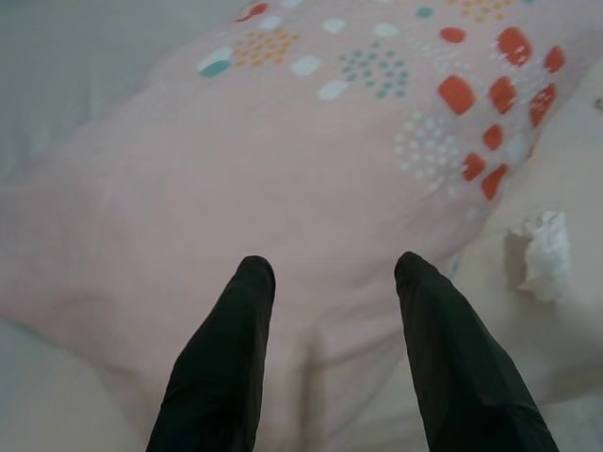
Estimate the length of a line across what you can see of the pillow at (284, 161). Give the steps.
Real size ≈ 29.5 cm
Edge pixels: (151, 74), (444, 266)
Size in the image = sqrt((444 - 151)^2 + (266 - 74)^2) = 350 px
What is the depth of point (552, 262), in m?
0.341
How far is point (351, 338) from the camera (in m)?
0.243
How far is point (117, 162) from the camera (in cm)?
28.1
